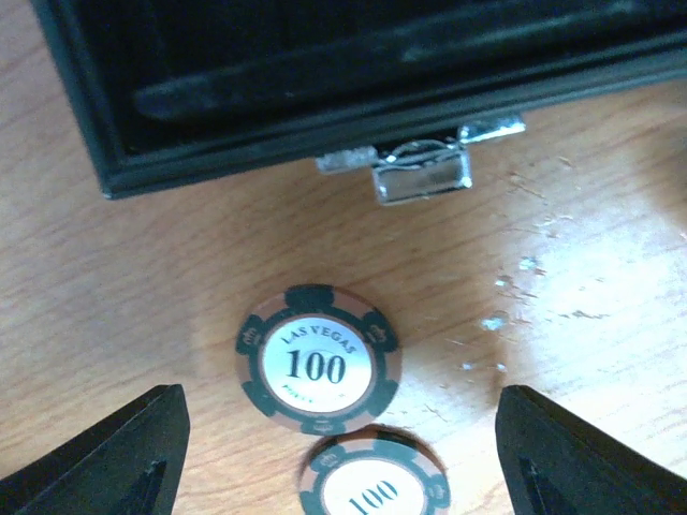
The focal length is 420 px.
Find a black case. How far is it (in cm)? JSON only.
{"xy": [199, 90], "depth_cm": 4.7}
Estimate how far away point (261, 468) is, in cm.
11.4
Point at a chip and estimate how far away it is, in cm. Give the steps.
Pixel: (318, 353)
Edge pixels: (244, 323), (392, 397)
Apparent span = sqrt((392 - 244)**2 + (397 - 323)**2) = 165 px
Actual span ~ 4.0 cm
Distance = focal length * actual span / apparent span = 420 * 4.0 / 165 = 10.2 cm
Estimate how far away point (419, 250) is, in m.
0.09
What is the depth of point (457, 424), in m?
0.10
